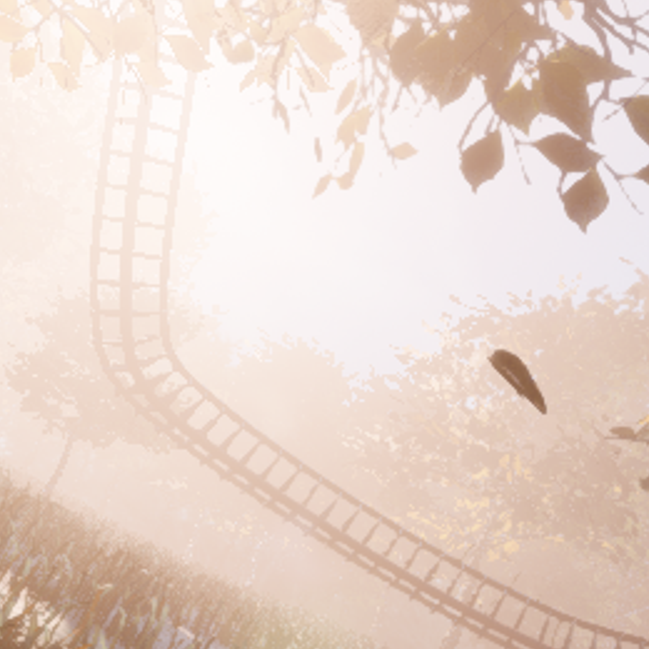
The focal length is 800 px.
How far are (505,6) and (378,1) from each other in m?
0.78

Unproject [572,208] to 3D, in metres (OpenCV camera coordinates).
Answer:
(1.48, -0.64, 5.11)

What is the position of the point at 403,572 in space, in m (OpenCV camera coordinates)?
(2.84, 9.12, 27.96)

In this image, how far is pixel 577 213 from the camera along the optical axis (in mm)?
5092

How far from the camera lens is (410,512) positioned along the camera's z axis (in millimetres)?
50959

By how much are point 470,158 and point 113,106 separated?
68.2ft

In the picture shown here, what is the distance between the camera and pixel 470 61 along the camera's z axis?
17.5 ft

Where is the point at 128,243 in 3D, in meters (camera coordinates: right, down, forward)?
(-5.65, -2.10, 23.39)

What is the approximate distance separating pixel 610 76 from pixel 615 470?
39.2 metres

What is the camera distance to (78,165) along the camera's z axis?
147 feet

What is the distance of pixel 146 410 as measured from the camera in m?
25.9

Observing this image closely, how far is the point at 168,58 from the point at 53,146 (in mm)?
22979

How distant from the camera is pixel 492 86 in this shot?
5283 millimetres

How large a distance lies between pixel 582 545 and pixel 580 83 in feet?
151

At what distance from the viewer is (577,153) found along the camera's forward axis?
5114 millimetres

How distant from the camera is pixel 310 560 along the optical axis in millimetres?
68604

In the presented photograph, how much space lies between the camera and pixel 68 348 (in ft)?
131
